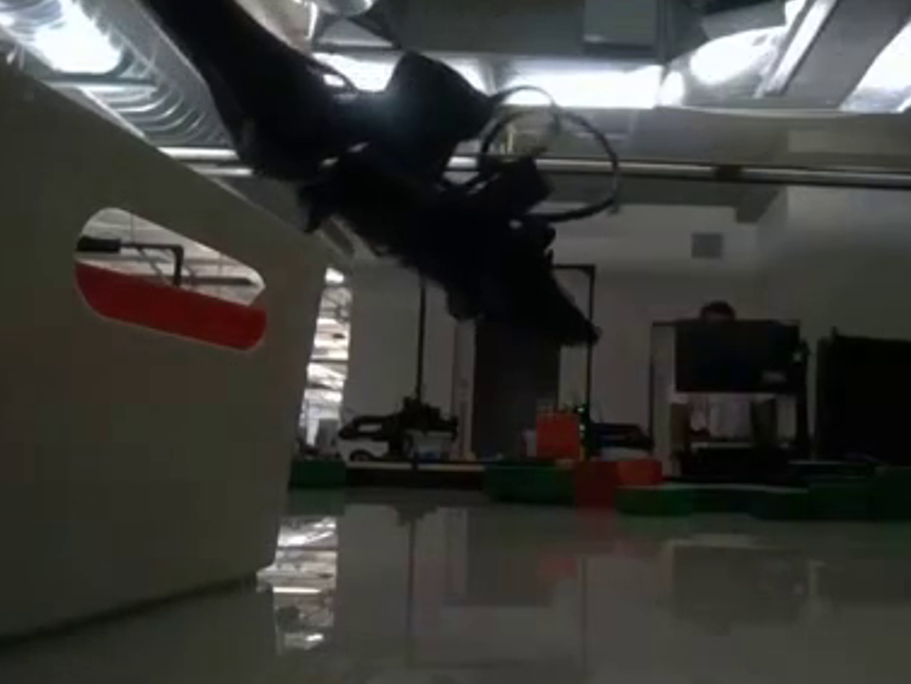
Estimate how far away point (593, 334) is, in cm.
57.1
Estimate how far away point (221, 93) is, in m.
0.50
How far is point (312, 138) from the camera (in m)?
0.50
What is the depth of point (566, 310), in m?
0.56
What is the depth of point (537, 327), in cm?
54.6
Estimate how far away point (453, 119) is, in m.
0.55
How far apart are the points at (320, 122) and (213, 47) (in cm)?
7.6
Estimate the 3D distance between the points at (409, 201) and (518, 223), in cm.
8.9
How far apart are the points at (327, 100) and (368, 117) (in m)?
0.03
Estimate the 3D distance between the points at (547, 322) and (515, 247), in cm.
8.2
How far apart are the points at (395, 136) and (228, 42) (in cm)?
11.4
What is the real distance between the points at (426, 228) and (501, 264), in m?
0.08
